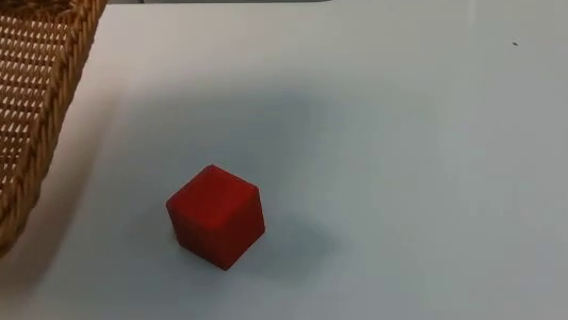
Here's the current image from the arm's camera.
Give me the width of the cube, please. Give it in centimeters. Answer: Roughly 6.8 centimetres
Find the depth of the cube. Give it in centimeters. Answer: Roughly 46.2 centimetres
